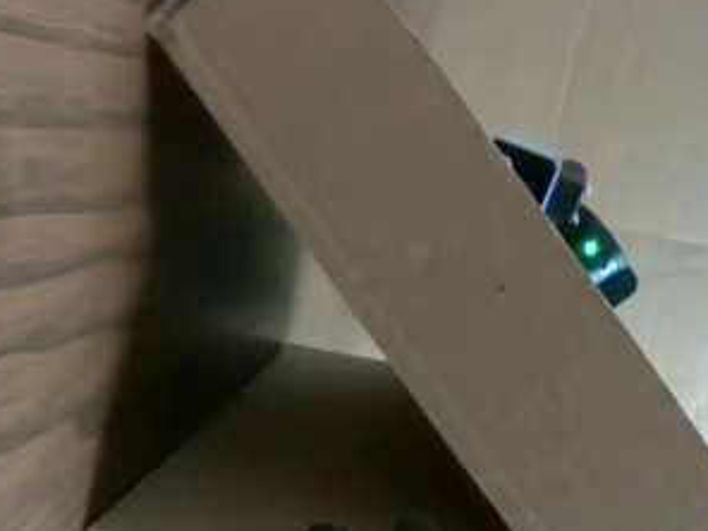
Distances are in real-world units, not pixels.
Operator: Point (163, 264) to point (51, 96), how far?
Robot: 6.4 centimetres
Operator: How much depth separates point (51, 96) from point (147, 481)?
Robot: 6.8 centimetres
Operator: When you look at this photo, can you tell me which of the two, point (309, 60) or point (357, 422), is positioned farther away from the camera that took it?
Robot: Point (357, 422)
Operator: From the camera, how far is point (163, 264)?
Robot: 17.6 centimetres
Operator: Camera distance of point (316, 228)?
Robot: 14.2 centimetres
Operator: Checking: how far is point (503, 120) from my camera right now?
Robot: 95.3 centimetres
